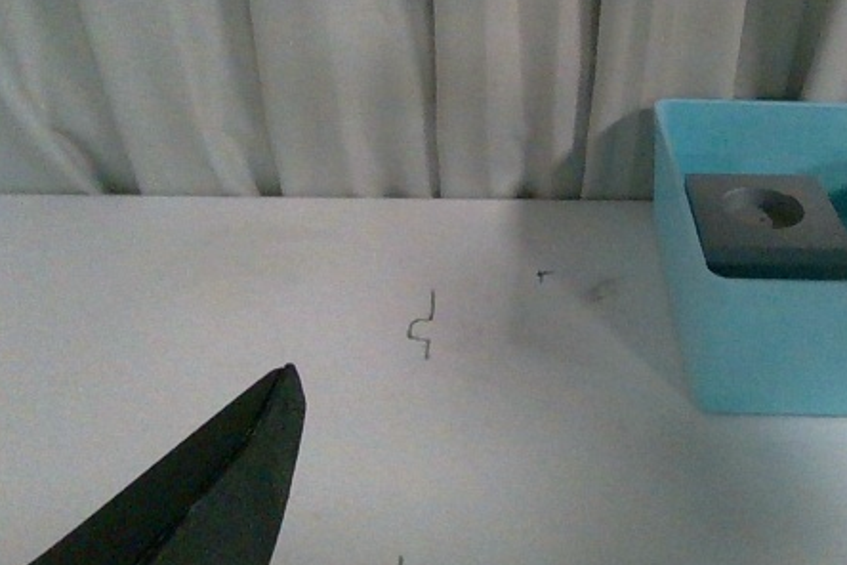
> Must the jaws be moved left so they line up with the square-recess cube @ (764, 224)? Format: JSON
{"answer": false}
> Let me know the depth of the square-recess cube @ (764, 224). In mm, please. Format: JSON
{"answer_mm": 480}
